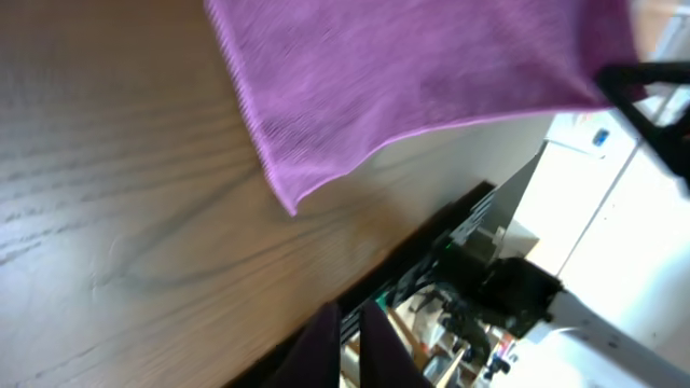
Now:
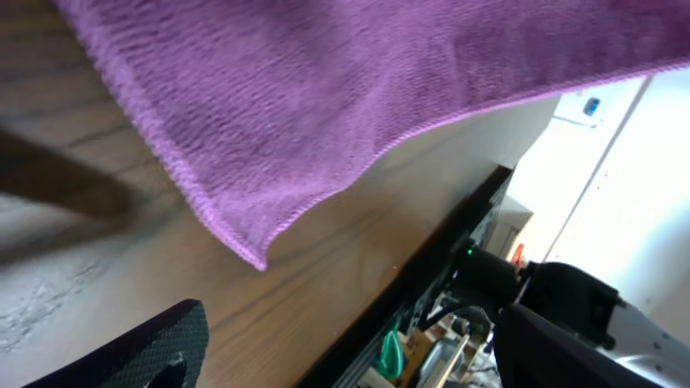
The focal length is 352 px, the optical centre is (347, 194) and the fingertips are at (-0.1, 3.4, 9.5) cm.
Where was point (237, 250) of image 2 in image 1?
[281, 200]
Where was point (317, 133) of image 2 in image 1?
[332, 135]
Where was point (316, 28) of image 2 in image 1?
[336, 78]
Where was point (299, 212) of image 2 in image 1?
[317, 184]
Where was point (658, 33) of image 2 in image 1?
[540, 88]
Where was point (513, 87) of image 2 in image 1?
[455, 115]
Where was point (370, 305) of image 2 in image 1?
[362, 277]
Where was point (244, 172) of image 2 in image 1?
[291, 153]
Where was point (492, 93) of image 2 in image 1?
[441, 118]
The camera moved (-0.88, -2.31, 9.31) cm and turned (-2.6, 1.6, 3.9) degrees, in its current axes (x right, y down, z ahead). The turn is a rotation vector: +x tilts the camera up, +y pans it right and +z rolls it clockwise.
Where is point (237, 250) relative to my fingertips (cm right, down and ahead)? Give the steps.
Match in image 1: (281, 200)
Lens distortion: small
Corrected for the turn = (281, 200) rotated by (2.6, -1.6, -3.9) degrees = (271, 189)
Shift in y = 189 - 250 = -61 px
Pixels from centre = 189 - 194 = -5 px
Depth = (focal length * move down - pixels from centre * move ahead) / shift = (352 * (-2.31) - (-5) * 9.31) / (-61) = (-813.12 - (-46.55)) / (-61) = -766.57 / (-61) = 12.6 cm
Right of the camera = (x - centre x) * depth / focal length = (237 - 347) * 12.6 / 352 = -3.9 cm
Down from the camera = (y - centre y) * depth / focal length = (250 - 194) * 12.6 / 352 = 2.0 cm
From the fingertips = (right, down, depth) - fingertips = (-3.9, 2.0, 12.6) - (-0.1, 3.4, 9.5) = (-3.8, -1.4, 3.1) cm
Between the fingers? no
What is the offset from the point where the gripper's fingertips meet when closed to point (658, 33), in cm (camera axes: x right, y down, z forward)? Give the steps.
Match in image 1: (540, 88)
Lens distortion: small
Corrected for the turn = (540, 88) rotated by (2.6, -1.6, -3.9) degrees = (522, 59)
Shift in x = 522 - 658 = -136 px
Pixels from centre = 522 - 347 = 175 px
Depth = (focal length * move right - pixels from centre * move ahead) / shift = (352 * (-0.88) - 175 * 9.31) / (-136) = (-309.76 - 1629.25) / (-136) = -1939.01 / (-136) = 14.3 cm
Right of the camera: about 12.8 cm
Down from the camera: about -6.6 cm
From the fingertips = (right, down, depth) - fingertips = (12.8, -6.6, 14.3) - (-0.1, 3.4, 9.5) = (12.9, -10.0, 4.8) cm
Between the fingers? no
